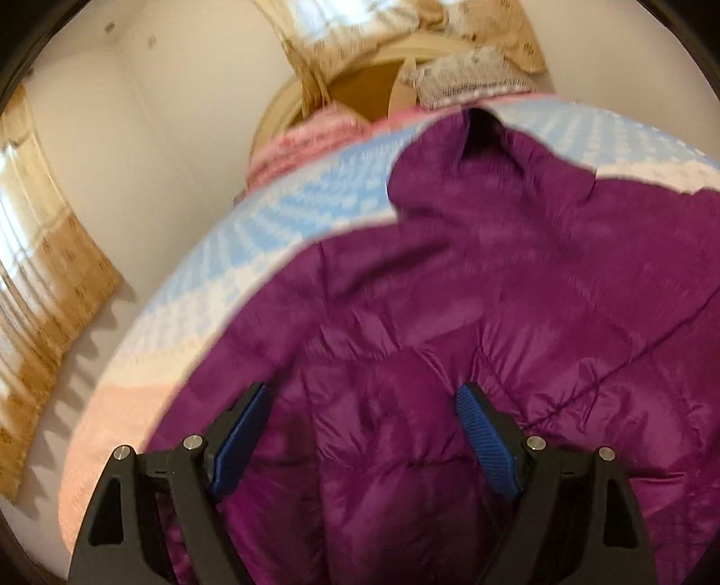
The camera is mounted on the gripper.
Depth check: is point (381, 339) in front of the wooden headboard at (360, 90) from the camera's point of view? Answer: yes
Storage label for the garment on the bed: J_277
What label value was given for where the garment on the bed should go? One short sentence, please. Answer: The garment's storage label is J_277.
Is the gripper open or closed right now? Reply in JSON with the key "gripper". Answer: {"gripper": "open"}
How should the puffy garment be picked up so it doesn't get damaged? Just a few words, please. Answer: Gently pinch a fold of fabric
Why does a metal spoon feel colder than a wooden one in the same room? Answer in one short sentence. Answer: Metal conducts heat away from your hand faster than wood does.
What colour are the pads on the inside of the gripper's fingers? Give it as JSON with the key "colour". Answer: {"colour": "blue"}
